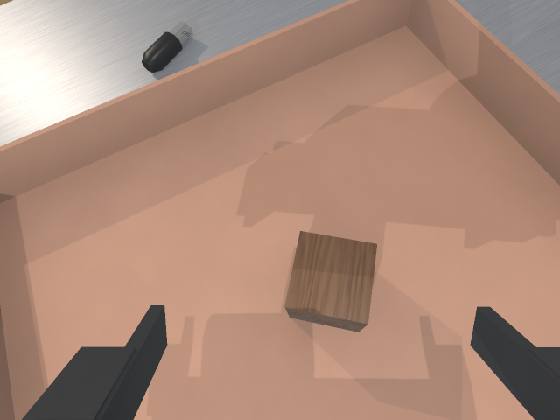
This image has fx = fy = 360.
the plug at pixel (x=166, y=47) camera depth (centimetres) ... 25.4
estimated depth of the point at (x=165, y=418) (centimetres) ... 16.7
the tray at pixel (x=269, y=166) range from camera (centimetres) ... 21.7
